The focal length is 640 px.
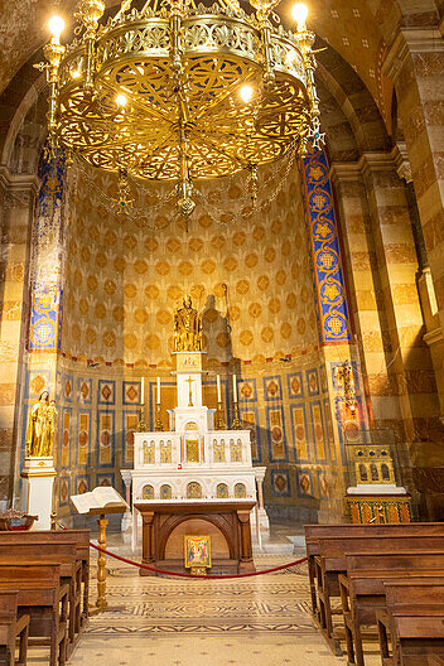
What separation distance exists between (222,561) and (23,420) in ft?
15.2

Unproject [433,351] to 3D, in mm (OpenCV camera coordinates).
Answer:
(3908, 222, 12679)

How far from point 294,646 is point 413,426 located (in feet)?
22.2

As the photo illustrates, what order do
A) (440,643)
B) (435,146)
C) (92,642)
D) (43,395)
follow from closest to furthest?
(440,643), (92,642), (435,146), (43,395)

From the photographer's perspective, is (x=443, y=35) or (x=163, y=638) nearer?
(x=163, y=638)

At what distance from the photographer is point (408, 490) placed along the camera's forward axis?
1279 centimetres

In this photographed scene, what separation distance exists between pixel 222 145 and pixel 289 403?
1029 centimetres

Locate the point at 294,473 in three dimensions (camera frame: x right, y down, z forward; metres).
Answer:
(1.62, 3.06, 16.14)

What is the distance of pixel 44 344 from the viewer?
13515 millimetres

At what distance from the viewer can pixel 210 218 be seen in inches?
692

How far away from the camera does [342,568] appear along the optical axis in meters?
6.40

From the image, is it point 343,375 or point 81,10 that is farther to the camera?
point 343,375

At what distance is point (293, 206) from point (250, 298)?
9.11ft

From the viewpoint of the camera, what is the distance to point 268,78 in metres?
5.54

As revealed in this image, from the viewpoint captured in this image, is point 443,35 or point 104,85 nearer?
point 104,85

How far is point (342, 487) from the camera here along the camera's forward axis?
14.1m

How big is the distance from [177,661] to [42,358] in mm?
8164

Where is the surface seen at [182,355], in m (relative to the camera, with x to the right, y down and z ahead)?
(-0.87, 0.37, 14.10)

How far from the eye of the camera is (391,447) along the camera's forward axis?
519 inches

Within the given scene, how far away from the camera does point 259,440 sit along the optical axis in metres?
16.8

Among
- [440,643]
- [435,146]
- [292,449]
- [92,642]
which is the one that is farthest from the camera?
[292,449]

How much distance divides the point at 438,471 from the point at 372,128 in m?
6.75

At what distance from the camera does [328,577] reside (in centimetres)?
678
